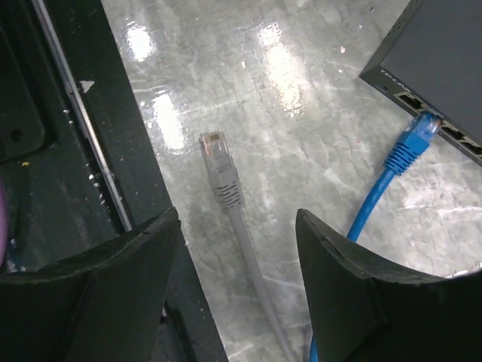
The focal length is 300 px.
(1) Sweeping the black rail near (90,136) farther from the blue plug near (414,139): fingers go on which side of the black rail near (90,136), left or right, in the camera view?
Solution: right
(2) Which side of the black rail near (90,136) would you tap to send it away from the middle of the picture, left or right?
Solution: right
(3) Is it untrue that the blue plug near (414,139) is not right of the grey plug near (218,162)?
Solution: yes
